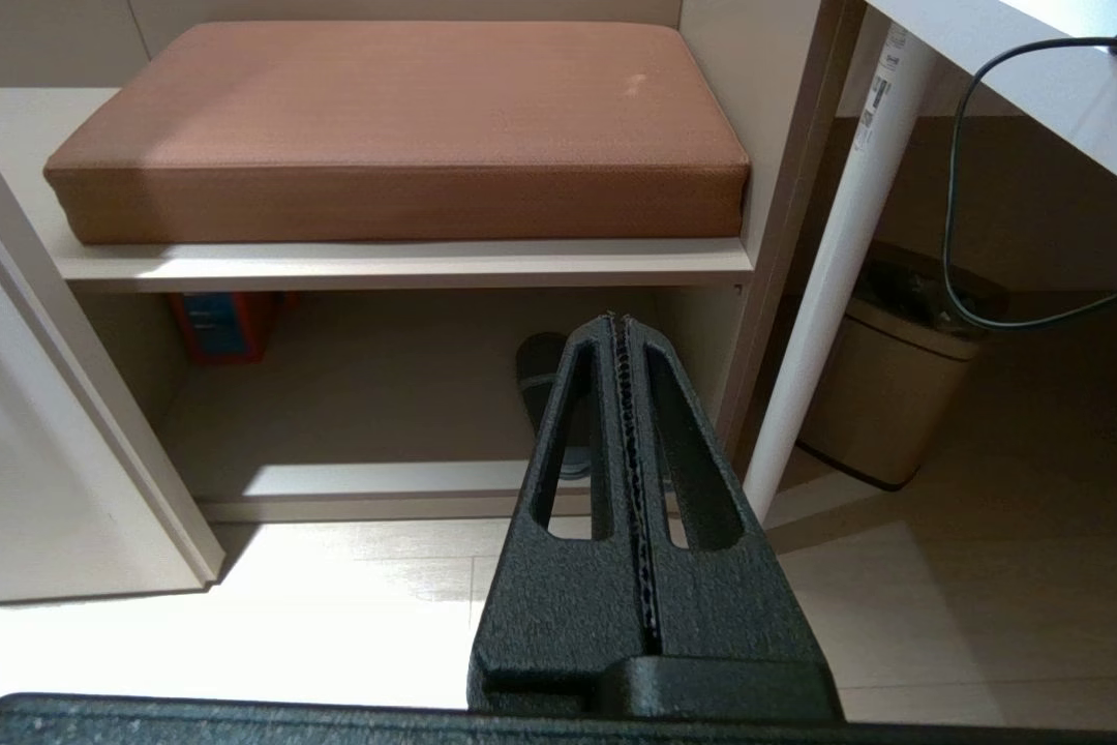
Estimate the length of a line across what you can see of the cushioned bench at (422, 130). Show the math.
Real span ~ 66.8 cm
Edges: (71, 134), (731, 127)
Span in the image = sqrt((731 - 71)**2 + (134 - 127)**2) = 660 px
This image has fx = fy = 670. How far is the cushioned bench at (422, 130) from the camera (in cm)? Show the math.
Depth = focal length * real span / span in the image = 670 * 66.8 / 660 = 67.8 cm
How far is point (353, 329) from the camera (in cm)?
112.6
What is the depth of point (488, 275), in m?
0.665
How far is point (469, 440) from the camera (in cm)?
97.1
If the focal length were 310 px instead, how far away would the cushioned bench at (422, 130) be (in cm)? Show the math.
Depth = focal length * real span / span in the image = 310 * 66.8 / 660 = 31.4 cm
